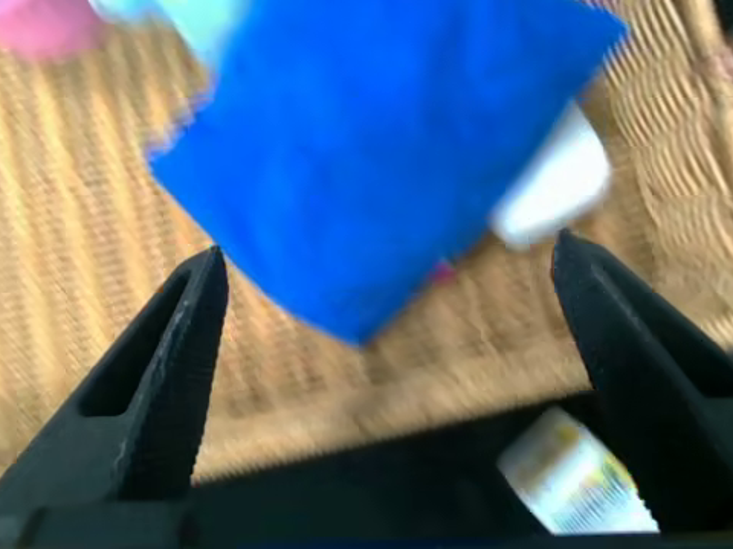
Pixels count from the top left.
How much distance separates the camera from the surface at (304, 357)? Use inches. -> 9.3 inches
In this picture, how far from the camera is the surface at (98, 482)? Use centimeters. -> 6.4 centimeters
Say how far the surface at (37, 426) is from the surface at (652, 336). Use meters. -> 0.280 meters
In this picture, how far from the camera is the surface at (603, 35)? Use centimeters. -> 17.6 centimeters
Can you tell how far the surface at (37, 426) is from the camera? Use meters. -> 0.247 meters
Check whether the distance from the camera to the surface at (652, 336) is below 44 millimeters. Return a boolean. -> False
